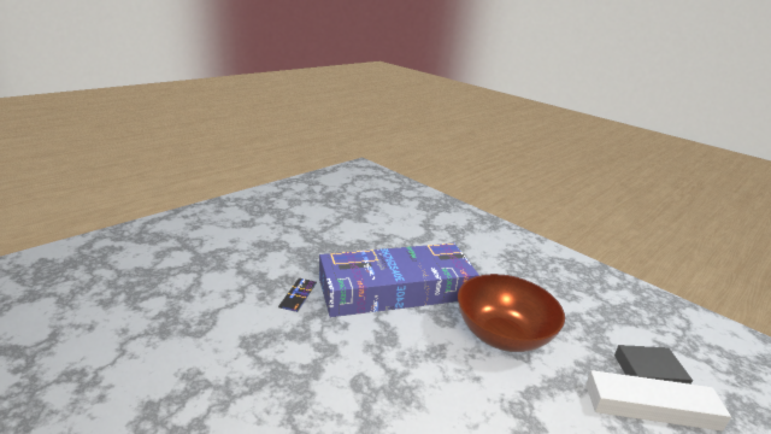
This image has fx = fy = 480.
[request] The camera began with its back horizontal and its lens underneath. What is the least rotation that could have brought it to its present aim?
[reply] around 62 degrees
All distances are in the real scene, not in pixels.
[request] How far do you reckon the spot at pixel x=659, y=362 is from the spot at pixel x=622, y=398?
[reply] around 10 centimeters
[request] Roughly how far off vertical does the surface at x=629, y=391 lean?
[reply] around 90 degrees
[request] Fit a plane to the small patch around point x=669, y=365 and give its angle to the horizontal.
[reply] around 0 degrees
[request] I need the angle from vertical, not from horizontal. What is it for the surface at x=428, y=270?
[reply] around 90 degrees
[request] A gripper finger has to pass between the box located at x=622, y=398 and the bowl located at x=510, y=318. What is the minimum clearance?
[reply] around 5 centimeters
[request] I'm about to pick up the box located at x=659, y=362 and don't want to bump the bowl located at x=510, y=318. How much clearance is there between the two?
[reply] around 8 centimeters
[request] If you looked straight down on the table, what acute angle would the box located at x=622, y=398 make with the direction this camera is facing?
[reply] around 86 degrees
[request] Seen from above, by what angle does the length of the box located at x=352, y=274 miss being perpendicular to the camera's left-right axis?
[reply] around 72 degrees
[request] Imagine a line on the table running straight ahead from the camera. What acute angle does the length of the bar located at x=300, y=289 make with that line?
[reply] around 11 degrees
